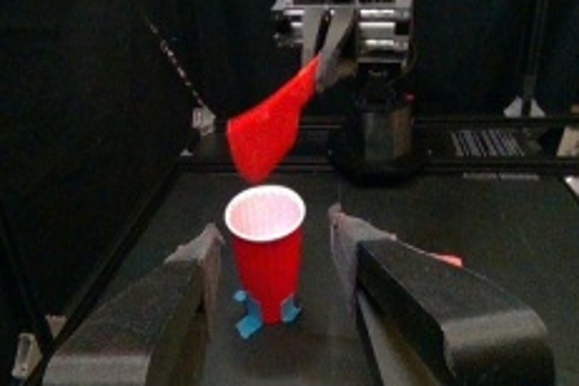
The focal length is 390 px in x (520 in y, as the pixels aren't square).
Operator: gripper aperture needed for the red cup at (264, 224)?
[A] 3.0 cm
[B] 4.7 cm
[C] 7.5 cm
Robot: [C] 7.5 cm
